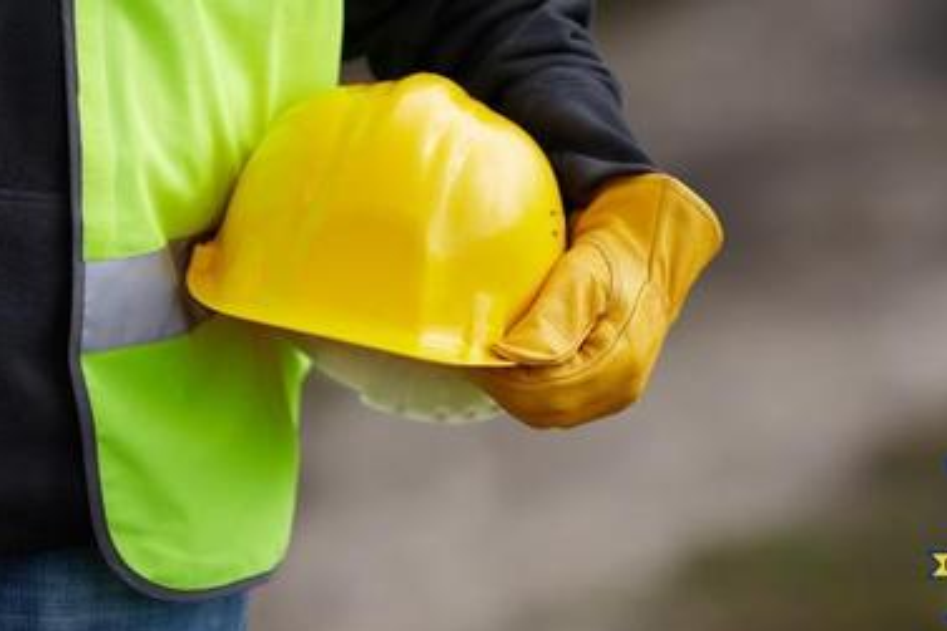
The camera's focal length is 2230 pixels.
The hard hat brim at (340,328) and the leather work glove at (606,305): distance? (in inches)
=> About 7.0 in
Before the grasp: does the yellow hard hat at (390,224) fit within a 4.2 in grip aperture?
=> No
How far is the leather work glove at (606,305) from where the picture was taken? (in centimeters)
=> About 146.0 cm
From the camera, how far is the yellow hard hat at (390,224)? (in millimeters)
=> About 1412 mm
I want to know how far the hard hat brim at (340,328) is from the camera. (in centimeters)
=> About 141.0 cm
